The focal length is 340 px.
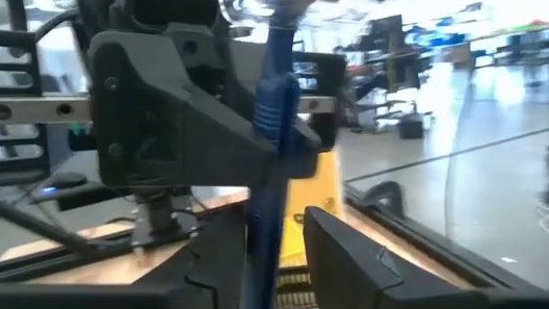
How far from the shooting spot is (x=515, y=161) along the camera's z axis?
3023mm

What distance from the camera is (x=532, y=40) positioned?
410.9 cm

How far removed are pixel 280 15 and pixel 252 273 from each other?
2.88 inches

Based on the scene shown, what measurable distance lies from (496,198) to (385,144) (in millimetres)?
1706

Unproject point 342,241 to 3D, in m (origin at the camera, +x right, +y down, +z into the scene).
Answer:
(0.016, 0.020, 0.079)

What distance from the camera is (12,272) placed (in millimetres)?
565

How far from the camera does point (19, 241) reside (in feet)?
2.151

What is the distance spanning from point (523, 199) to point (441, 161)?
93.2 cm

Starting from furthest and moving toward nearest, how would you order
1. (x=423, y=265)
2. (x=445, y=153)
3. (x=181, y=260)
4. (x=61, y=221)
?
(x=445, y=153), (x=61, y=221), (x=423, y=265), (x=181, y=260)

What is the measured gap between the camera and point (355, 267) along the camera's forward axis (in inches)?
2.70

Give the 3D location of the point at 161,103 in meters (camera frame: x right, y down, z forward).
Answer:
(-0.041, -0.018, 0.119)

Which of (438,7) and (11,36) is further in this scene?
(438,7)

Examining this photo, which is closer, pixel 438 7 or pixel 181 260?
pixel 181 260

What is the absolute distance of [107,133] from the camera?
0.123 metres

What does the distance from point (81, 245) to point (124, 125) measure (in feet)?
1.893

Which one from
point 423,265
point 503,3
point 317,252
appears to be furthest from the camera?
point 503,3

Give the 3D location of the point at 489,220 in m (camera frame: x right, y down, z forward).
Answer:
(1.334, 0.410, 2.190)

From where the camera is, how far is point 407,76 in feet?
14.514

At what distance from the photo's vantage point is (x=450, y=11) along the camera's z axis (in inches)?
167.50

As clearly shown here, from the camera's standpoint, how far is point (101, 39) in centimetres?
11.8

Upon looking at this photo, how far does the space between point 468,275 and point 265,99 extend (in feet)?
1.444

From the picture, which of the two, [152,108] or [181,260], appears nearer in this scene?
[181,260]

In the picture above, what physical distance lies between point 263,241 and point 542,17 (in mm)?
5105
